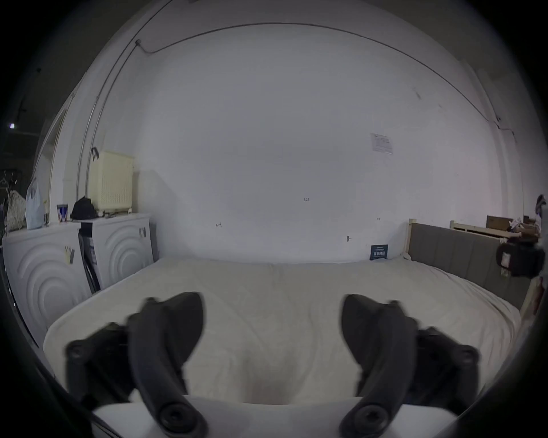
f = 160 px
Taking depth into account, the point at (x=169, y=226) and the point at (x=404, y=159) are 212.8 centimetres apart.
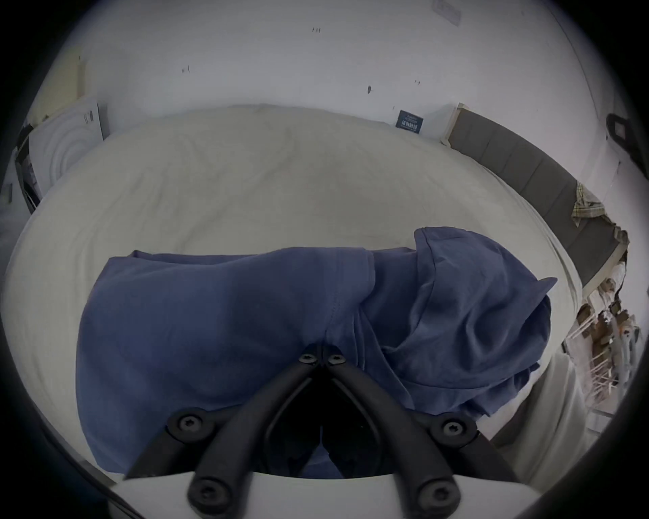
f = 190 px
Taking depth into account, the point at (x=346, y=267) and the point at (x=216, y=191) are 17.9 centimetres apart.
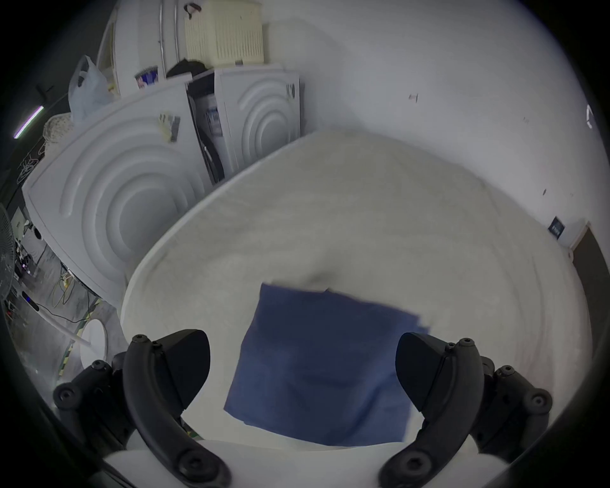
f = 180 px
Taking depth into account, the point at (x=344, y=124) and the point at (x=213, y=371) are 119.6 centimetres apart.
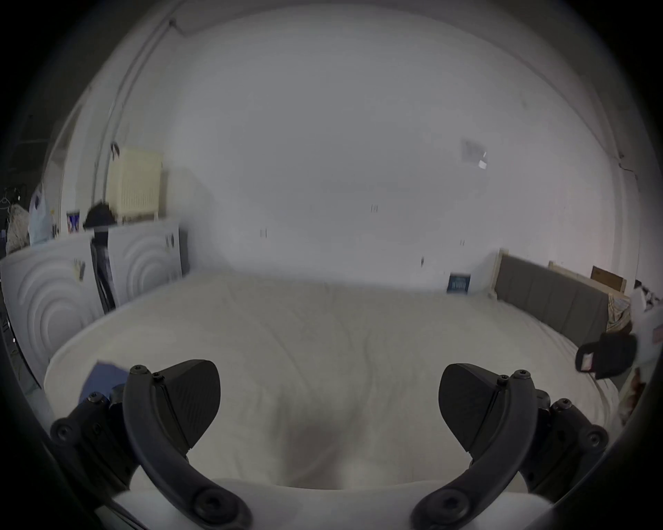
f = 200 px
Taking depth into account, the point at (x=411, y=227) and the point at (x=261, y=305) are 90.5 centimetres apart.
